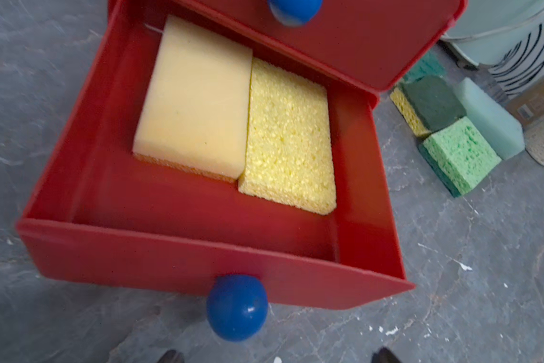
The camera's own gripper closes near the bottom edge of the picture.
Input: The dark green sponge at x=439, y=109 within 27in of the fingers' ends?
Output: yes
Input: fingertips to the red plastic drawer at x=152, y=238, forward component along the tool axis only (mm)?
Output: 38mm
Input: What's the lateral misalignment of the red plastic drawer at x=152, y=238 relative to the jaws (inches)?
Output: 1.9in left
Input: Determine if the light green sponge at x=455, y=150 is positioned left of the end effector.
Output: no
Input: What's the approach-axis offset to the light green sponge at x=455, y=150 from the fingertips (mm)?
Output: 282mm
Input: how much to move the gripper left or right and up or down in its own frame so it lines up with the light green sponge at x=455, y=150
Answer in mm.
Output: 208mm right, 51mm down
